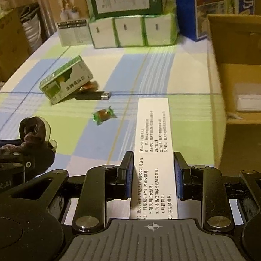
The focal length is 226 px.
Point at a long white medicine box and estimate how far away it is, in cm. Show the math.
Location: (155, 135)
Endpoints: (134, 158), (173, 158)
Apparent span = 173 - 134 = 39 px
Physical span ≈ 2.3 cm
Depth = focal length * physical span / apparent span = 226 * 2.3 / 39 = 13.3 cm
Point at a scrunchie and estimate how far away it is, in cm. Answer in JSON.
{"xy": [32, 131], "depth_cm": 18.6}
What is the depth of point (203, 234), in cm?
5.3
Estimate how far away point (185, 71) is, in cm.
53.0
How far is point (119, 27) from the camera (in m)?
0.617
